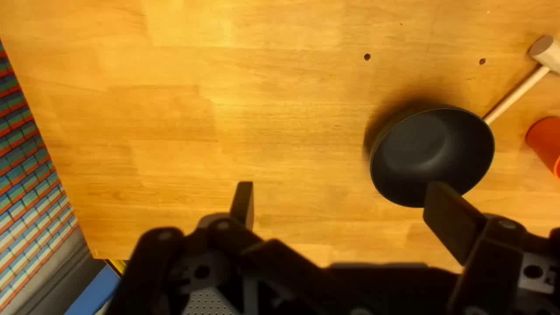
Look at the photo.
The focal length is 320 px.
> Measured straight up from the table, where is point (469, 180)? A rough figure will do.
0.06 m
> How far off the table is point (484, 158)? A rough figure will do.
0.06 m
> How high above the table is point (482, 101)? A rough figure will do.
0.00 m
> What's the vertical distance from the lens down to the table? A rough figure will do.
0.46 m
